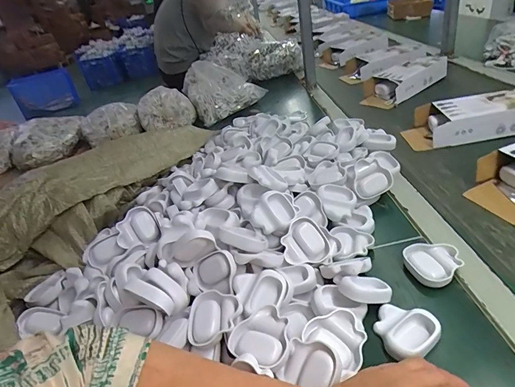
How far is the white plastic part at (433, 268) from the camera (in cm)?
43.5
